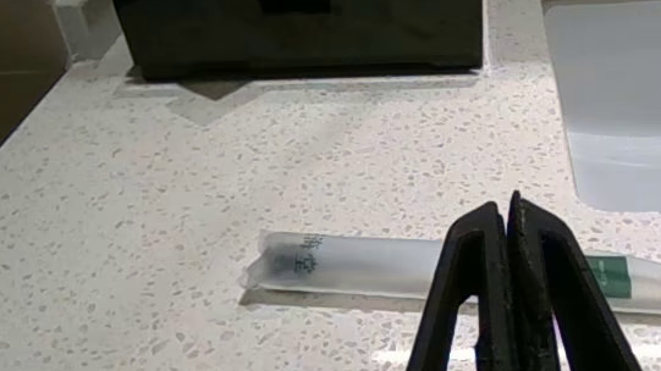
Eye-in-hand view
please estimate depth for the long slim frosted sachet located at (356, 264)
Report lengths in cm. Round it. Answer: 33 centimeters
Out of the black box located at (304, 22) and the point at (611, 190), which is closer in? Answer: the black box located at (304, 22)
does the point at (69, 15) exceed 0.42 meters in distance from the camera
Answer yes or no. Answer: yes
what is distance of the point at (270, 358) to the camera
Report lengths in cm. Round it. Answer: 31 centimeters
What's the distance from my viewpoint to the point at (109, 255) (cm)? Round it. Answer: 38 centimeters
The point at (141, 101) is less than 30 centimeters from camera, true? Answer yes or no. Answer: no
